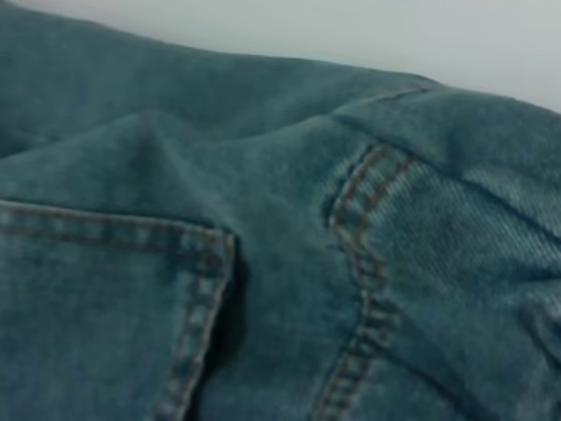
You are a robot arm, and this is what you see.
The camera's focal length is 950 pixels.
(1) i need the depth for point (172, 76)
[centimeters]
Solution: ~32.8cm
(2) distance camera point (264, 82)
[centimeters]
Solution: ~31.2cm
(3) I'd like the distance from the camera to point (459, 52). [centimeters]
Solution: ~30.2cm
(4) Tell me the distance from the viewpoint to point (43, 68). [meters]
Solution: ~0.349m
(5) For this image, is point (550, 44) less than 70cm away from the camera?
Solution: yes
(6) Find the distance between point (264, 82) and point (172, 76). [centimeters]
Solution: ~3.6cm
